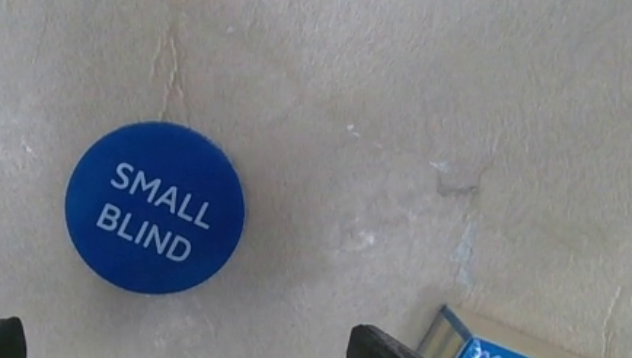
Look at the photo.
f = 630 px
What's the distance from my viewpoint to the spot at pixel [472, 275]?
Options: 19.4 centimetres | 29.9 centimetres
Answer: 19.4 centimetres
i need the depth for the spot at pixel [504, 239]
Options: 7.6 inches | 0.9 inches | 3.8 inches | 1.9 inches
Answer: 7.6 inches
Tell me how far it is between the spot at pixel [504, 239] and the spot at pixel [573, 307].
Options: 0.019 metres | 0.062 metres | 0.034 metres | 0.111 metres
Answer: 0.034 metres
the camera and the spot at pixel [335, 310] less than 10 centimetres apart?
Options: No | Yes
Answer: No
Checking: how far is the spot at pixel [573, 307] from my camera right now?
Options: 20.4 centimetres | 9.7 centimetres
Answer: 20.4 centimetres
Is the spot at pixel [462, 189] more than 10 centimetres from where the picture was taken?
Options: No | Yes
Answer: Yes
